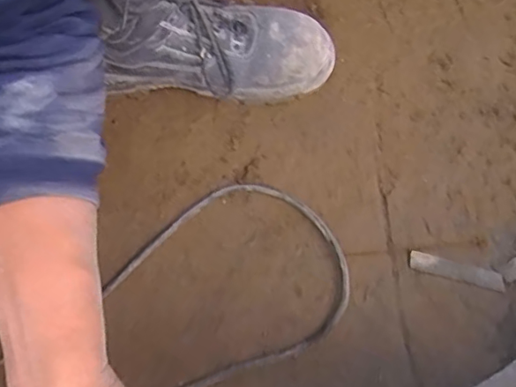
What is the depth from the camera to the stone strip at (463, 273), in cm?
52.1
